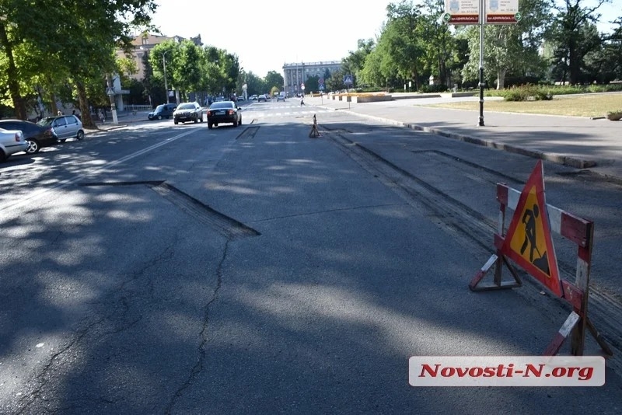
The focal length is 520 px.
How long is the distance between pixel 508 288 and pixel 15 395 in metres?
4.07

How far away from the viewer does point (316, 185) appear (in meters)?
10.5

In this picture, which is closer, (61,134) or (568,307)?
(568,307)

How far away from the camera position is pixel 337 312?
14.5 feet

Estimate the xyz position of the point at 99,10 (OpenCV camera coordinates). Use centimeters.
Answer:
(-1253, -1170, 3106)

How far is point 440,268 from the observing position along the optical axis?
543 cm

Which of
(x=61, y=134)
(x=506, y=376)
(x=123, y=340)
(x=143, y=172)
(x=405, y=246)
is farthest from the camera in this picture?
(x=61, y=134)

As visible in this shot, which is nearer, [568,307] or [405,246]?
[568,307]

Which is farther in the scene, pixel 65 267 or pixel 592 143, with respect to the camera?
pixel 592 143

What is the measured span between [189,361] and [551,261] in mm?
2713

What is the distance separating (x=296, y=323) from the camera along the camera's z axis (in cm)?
425

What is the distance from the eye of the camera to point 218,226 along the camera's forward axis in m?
7.51

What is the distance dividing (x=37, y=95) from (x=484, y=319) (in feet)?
160

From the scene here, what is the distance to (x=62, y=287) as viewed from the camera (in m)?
5.30

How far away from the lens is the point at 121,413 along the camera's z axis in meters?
3.15

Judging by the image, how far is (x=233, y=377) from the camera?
11.4 ft

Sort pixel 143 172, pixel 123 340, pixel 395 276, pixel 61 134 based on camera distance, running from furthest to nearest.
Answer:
pixel 61 134, pixel 143 172, pixel 395 276, pixel 123 340

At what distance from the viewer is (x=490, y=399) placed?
3.18 m

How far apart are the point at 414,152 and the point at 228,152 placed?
5912 millimetres

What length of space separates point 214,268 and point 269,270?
0.62 metres

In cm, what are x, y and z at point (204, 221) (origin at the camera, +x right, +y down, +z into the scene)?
(-159, 22, 782)

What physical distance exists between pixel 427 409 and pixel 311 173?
29.7ft

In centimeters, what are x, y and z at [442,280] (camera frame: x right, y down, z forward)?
(128, 71, 511)
